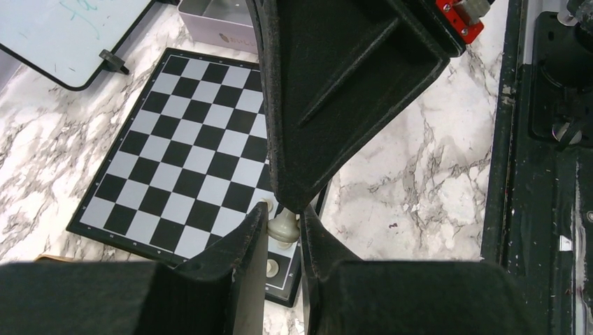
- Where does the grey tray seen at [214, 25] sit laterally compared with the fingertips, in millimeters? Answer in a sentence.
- Laterally, the grey tray seen at [214, 25] lies away from the gripper tips by 108 mm left.
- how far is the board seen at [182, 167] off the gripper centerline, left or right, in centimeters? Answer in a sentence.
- Compared with the fingertips, the board seen at [182, 167] sits off to the side by 13.3 cm left.
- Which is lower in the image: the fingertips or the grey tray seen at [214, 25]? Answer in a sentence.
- The fingertips are lower in the image.
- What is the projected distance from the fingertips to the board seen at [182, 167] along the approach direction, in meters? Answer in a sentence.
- Along the gripper's pointing direction, the board seen at [182, 167] lies ahead of the fingertips by 0.159 m.
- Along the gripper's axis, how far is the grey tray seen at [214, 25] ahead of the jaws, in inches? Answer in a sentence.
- To be level with the grey tray seen at [214, 25], the gripper must still advance 13.6 in.
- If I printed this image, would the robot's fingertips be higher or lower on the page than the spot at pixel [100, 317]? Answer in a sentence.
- In the image, the robot's fingertips appear higher than the spot at pixel [100, 317].
